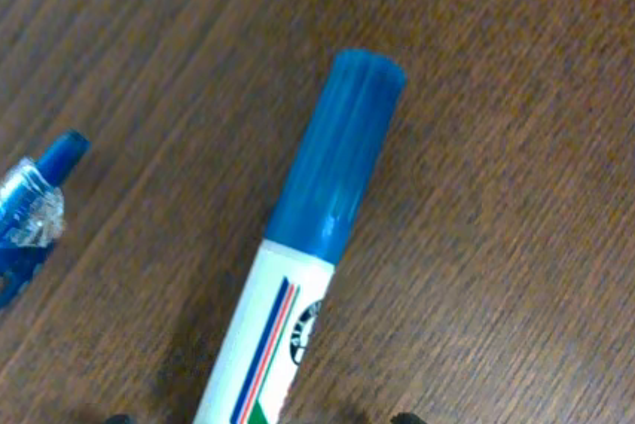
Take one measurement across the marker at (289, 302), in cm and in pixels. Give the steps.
Actual size ≈ 1.5 cm
Edge pixels: (244, 285), (318, 314)
Size in pixels = √((318 − 244)² + (314 − 285)²) = 79 px
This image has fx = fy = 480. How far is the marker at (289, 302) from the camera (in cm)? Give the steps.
Distance from the camera = focal length × actual size ÷ size in pixels = 480 × 1.5 ÷ 79 = 9.1 cm
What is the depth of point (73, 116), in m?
0.10
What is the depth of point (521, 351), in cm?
10.3
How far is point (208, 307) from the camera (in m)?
0.10
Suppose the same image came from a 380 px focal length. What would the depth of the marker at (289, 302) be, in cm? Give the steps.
Distance from the camera = focal length × actual size ÷ size in pixels = 380 × 1.5 ÷ 79 = 7.2 cm
